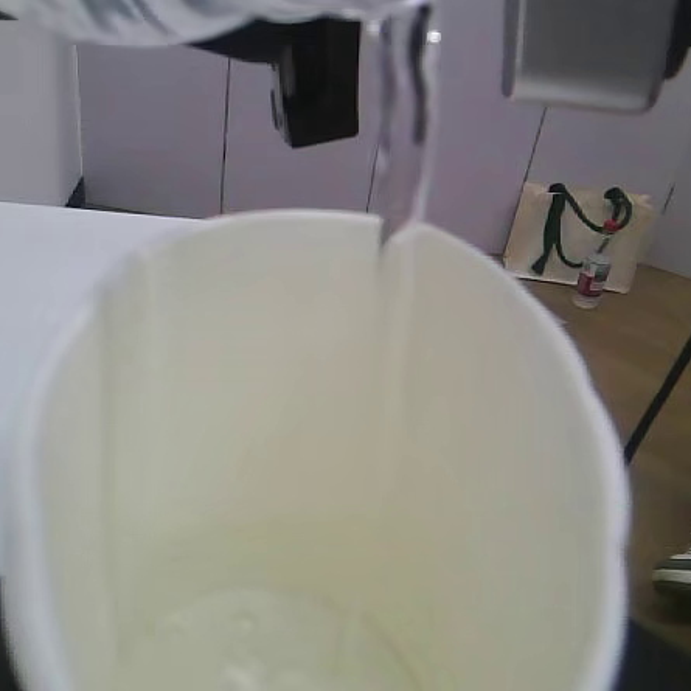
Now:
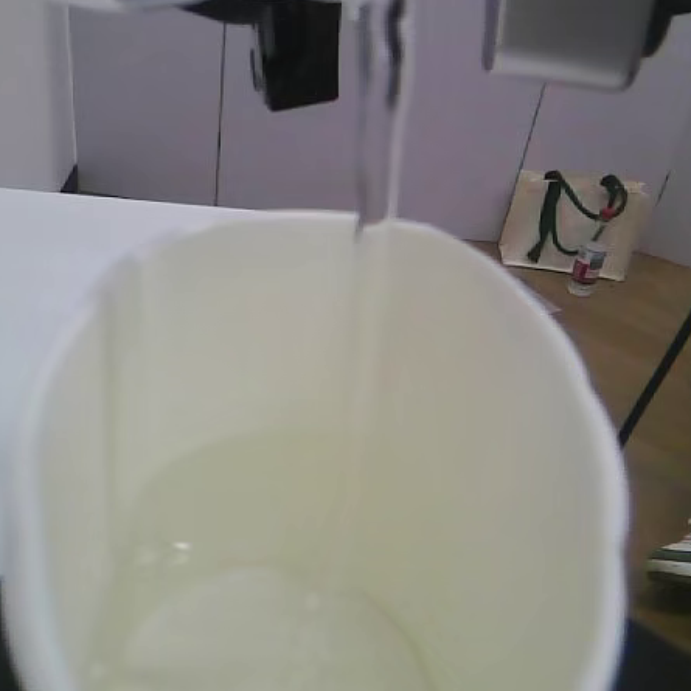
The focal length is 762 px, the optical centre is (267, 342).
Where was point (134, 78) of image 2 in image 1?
[140, 92]
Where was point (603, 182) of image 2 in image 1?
[607, 195]
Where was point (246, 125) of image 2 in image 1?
[251, 138]
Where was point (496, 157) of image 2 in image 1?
[500, 170]
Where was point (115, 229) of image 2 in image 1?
[121, 243]
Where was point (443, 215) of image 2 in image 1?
[447, 227]
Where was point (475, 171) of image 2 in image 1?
[480, 184]
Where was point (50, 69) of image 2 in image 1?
[57, 83]
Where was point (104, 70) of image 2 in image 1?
[110, 84]
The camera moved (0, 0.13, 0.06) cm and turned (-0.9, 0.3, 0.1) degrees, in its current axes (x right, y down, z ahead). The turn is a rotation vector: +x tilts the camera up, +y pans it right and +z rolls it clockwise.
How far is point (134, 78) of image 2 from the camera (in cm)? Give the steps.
In image 1: (140, 92)
Lens distortion: small
With the camera's turn undone = (140, 92) rotated by (0.9, -0.3, -0.1) degrees = (135, 79)
Disparity in x = 135 - 134 = 1 px, too small to triangulate
Depth by eye ≈ 183.4 cm
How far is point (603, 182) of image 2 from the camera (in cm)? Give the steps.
In image 1: (607, 195)
Lens distortion: small
With the camera's turn undone = (607, 195) rotated by (0.9, -0.3, -0.1) degrees = (603, 182)
Disparity in x = 603 - 603 = 0 px, too small to triangulate
Depth by eye ≈ 212.2 cm
